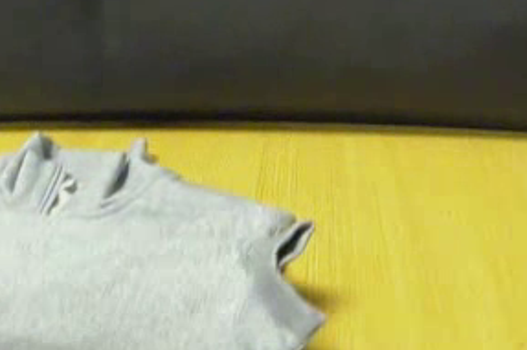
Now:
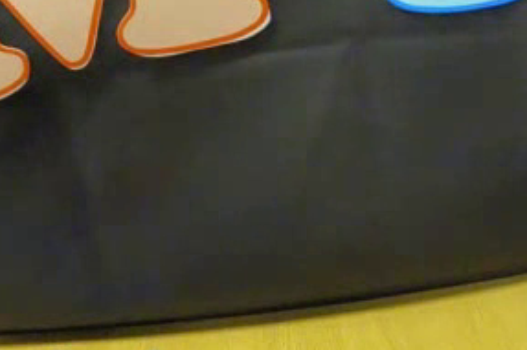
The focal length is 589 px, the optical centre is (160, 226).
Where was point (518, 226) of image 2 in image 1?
out of view
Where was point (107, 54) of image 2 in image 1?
out of view
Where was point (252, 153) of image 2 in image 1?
out of view
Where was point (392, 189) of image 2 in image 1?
[413, 11]
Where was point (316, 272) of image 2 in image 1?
[324, 85]
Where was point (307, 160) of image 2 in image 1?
out of view
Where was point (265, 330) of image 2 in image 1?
[261, 137]
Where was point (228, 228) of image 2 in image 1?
[237, 25]
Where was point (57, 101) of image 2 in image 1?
out of view
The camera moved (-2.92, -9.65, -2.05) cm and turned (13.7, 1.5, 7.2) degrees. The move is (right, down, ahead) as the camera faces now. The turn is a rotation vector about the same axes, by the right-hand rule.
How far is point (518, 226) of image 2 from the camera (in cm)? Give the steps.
Same point in image 1: out of view, so can't triangulate
Estimated depth ≈ 57.5 cm
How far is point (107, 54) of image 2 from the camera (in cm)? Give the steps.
Same point in image 1: out of view, so can't triangulate
Estimated depth ≈ 54.5 cm
